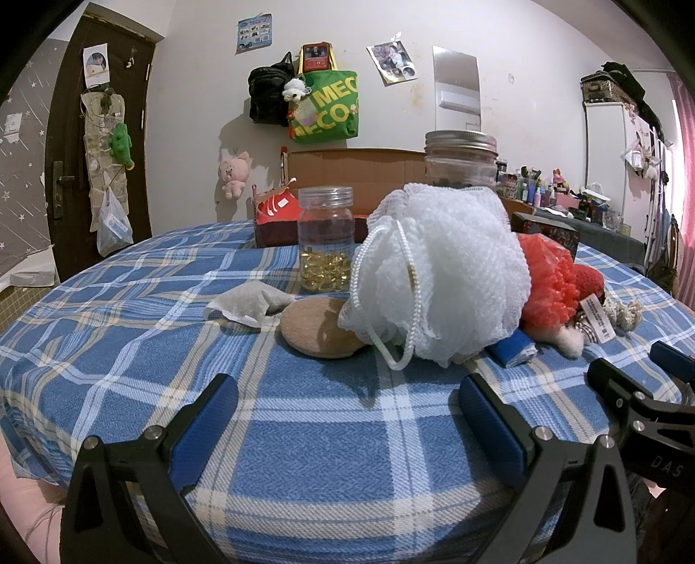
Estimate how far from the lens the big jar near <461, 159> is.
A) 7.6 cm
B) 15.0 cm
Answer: B)
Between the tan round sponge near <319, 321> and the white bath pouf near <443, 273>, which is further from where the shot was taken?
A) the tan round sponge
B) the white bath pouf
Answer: A)
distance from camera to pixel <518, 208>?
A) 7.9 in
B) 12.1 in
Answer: B)
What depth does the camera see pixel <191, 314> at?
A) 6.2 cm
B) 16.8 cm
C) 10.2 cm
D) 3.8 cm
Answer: B)
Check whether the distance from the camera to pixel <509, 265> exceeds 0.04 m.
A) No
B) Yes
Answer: B)
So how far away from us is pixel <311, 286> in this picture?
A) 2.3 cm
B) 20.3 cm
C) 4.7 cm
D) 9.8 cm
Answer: B)
